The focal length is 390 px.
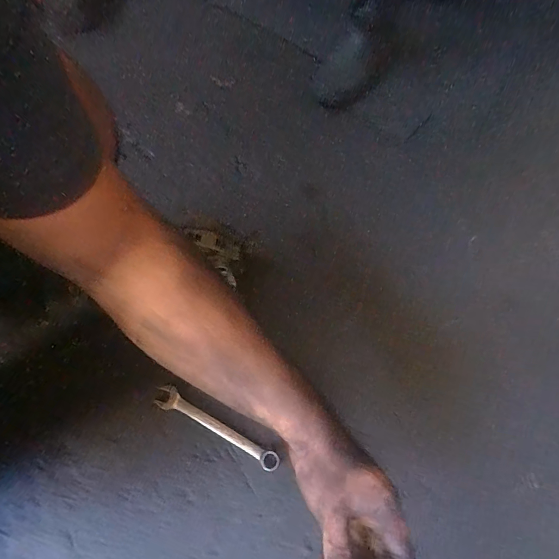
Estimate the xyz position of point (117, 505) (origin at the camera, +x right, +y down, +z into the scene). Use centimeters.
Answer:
(-22.3, 31.1, 53.6)

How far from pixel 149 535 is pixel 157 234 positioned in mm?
450

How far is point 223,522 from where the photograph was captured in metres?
0.534

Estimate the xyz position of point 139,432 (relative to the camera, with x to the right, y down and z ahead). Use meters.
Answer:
(-0.204, 0.223, 0.569)

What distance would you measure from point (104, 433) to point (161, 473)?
102 millimetres

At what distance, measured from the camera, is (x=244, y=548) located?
0.523 metres

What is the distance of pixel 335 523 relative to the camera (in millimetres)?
290

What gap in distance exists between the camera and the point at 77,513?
52.8 cm

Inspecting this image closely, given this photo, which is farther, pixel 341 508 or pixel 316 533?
pixel 316 533

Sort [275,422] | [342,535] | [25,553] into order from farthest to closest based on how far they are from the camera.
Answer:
[25,553] > [275,422] > [342,535]

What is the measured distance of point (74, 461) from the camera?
0.548m

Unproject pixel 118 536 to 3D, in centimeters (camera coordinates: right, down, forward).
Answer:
(-21.5, 34.5, 52.2)

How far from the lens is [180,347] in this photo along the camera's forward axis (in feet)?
1.028

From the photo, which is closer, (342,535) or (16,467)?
(342,535)

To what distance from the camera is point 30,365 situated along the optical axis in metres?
0.550

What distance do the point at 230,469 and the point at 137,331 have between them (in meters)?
0.333

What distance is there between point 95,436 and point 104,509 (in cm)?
9.6

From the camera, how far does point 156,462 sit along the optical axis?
56.1 cm

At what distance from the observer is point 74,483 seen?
1.773ft

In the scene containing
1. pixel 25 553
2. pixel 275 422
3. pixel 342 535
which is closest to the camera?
pixel 342 535

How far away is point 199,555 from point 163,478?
0.357 feet

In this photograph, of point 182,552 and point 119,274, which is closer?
point 119,274

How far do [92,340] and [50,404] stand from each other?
103 mm
